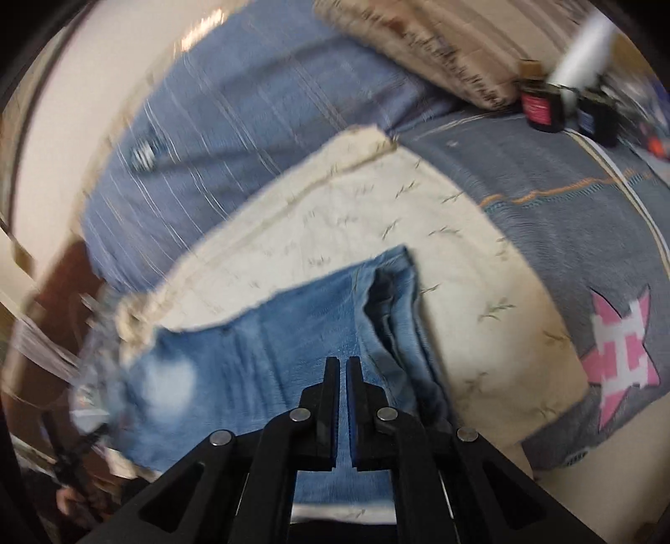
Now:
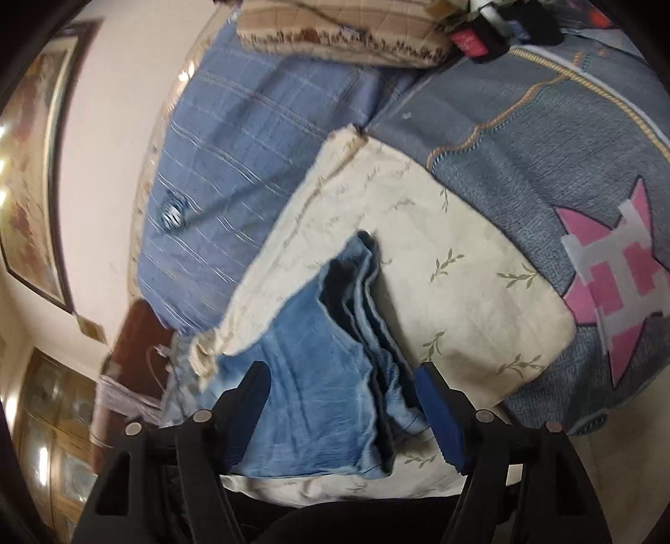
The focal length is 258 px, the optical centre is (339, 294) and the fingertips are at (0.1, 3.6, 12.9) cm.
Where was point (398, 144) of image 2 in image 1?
[447, 171]
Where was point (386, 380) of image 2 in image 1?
[431, 414]
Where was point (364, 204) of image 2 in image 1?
[394, 216]
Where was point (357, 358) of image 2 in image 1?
[393, 385]
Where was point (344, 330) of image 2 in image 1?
[389, 352]
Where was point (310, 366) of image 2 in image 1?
[304, 379]
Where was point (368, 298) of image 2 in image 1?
[418, 324]
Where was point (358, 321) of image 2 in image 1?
[401, 345]
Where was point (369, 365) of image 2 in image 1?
[412, 395]
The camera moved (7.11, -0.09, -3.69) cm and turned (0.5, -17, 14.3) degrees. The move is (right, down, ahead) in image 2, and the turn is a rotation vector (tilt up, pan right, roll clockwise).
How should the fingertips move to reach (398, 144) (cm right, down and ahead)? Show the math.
Same point in image 1: (447, 171)
Lens distortion: large, but it mostly cancels out here
Corrected for the turn = (447, 171) rotated by (-0.5, 17, -14.3) degrees = (508, 116)
Disparity in x = 508 - 398 = 110 px
Pixels from centre = 508 - 339 = 169 px
Depth = (focal length * move right - pixels from centre * move ahead) / disparity = (258 * 7.11 - 169 * (-3.69)) / 110 = (1834.38 - (-623.61)) / 110 = 2457.99 / 110 = 22.3 cm
Right of the camera: about 5.9 cm
Down from the camera: about -15.1 cm
From the fingertips = (right, down, depth) - fingertips = (5.9, -15.1, 22.3) - (0.1, 3.6, 12.9) = (5.8, -18.7, 9.4) cm
If I closed now, would that point be between the fingertips? no
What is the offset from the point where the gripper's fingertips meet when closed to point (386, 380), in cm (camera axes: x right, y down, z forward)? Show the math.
Same point in image 1: (431, 414)
Lens distortion: large, but it mostly cancels out here
Corrected for the turn = (431, 414) rotated by (-0.5, 17, -14.3) degrees = (566, 398)
Disparity in x = 566 - 386 = 180 px
Pixels from centre = 566 - 339 = 227 px
Depth = (focal length * move right - pixels from centre * move ahead) / disparity = (258 * 7.11 - 227 * (-3.69)) / 180 = (1834.38 - (-837.63)) / 180 = 2672.01 / 180 = 14.8 cm
Right of the camera: about 2.8 cm
Down from the camera: about 5.2 cm
From the fingertips = (right, down, depth) - fingertips = (2.8, 5.2, 14.8) - (0.1, 3.6, 12.9) = (2.7, 1.6, 1.9) cm
If I closed now, would that point be between the fingertips? no
